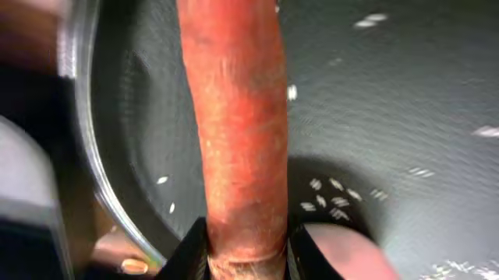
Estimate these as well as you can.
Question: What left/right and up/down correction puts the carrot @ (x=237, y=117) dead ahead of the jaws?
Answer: Move the gripper 0.2 cm to the left and 4.9 cm up.

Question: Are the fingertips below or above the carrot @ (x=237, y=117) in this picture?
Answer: The fingertips appear below the carrot @ (x=237, y=117) in the picture.

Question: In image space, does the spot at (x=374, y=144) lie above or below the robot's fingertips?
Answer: The spot at (x=374, y=144) appears above the robot's fingertips in the photo.

